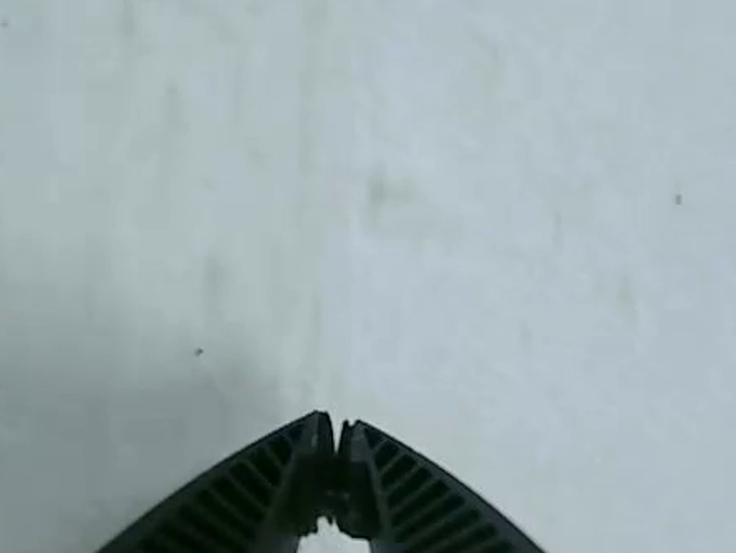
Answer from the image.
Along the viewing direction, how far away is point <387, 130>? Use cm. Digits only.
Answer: 16.5
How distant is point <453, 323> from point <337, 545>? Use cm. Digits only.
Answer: 5.4
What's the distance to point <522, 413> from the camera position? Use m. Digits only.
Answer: 0.174
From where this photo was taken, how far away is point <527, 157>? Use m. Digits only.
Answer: 0.181
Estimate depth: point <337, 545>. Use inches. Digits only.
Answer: 6.0
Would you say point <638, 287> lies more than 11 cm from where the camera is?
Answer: yes
